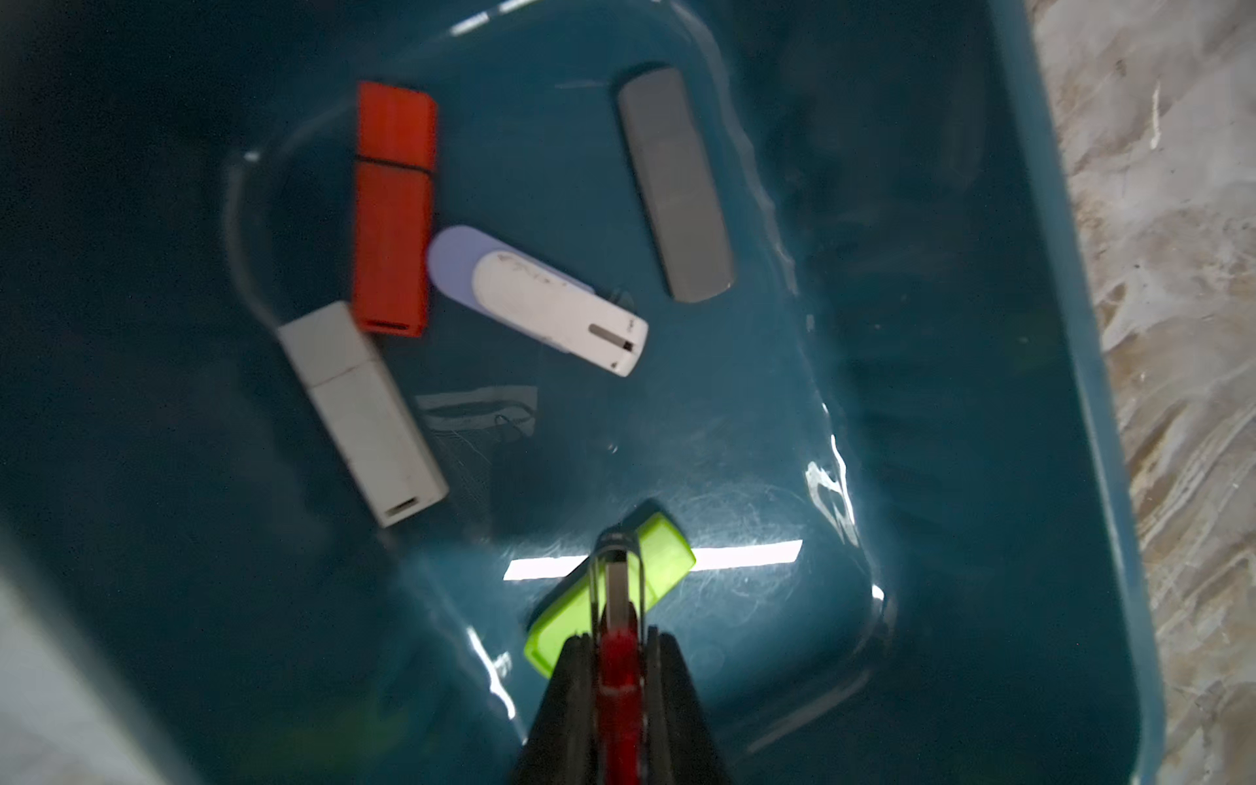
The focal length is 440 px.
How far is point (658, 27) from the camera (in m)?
0.11
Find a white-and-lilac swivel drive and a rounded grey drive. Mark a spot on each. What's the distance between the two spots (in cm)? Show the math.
White-and-lilac swivel drive: at (543, 306), depth ~ 11.6 cm
Rounded grey drive: at (676, 184), depth ~ 11.7 cm
Offset across the image ~ 4.7 cm
Depth offset = 11.7 - 11.6 = 0.1 cm
Total distance = sqrt(offset across the image**2 + depth offset**2) = sqrt(4.7**2 + 0.1**2) = 4.7 cm
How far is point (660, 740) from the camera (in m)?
0.06
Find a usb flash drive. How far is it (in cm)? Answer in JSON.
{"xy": [619, 673], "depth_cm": 8.1}
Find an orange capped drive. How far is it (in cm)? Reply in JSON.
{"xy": [394, 210], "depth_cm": 10.7}
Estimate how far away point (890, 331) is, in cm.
10.5
